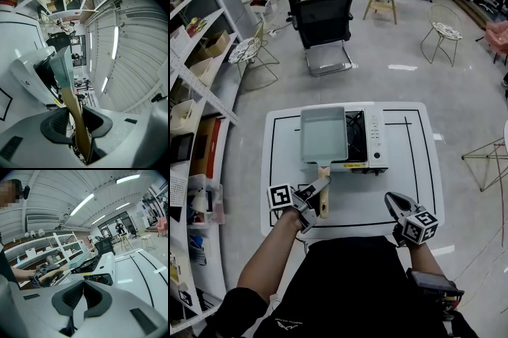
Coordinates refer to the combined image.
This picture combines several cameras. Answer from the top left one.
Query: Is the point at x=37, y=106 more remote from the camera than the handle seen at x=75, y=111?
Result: yes
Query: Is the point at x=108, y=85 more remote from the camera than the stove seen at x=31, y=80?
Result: yes
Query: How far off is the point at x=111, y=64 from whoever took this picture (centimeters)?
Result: Looking through the camera, the point at x=111, y=64 is about 218.1 cm away.
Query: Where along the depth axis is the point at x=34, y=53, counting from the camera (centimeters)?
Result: Along the camera's viewing axis, the point at x=34, y=53 is 8.2 cm out.
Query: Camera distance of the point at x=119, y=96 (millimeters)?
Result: The point at x=119, y=96 appears at a camera distance of 2191 mm.
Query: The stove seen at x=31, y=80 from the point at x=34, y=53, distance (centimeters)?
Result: The Euclidean distance from the stove seen at x=31, y=80 to the point at x=34, y=53 measures 7.7 cm.
